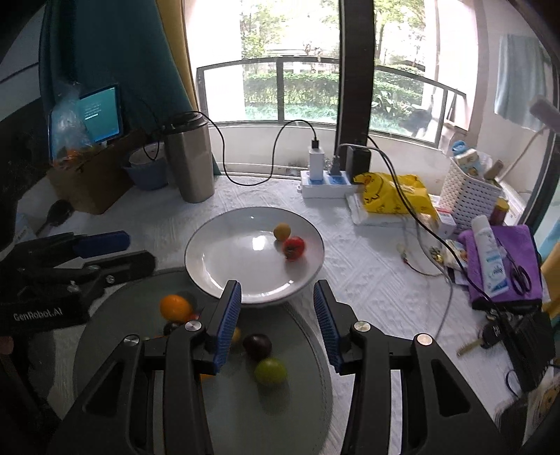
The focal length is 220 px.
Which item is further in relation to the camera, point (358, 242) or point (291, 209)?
point (291, 209)

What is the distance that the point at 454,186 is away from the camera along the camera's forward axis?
0.282 meters

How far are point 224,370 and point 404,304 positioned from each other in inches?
8.54

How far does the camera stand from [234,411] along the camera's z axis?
0.141m

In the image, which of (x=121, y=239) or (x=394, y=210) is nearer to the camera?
(x=121, y=239)

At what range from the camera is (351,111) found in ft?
1.331

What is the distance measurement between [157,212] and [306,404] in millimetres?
406

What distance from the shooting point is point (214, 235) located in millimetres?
310

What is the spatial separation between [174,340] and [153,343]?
1.2 cm

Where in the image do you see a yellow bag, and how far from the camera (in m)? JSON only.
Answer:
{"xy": [395, 194], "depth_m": 0.300}

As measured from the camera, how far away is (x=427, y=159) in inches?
60.58

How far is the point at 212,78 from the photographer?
5.129 feet

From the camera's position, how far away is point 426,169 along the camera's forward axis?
1573mm

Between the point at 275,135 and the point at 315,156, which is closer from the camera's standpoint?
the point at 315,156

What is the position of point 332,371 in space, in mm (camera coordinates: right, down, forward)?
(55, 138, 171)

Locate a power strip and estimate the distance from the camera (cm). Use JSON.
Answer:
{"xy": [327, 186], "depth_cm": 39.3}

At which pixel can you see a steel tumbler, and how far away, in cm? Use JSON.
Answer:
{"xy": [190, 161], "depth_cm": 35.0}

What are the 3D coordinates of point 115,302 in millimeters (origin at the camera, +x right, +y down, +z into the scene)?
(-225, 103, 226)

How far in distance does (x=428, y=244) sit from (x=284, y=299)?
258 mm

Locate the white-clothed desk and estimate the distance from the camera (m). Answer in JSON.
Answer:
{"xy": [357, 277], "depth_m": 0.260}

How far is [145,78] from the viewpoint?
15.11 inches
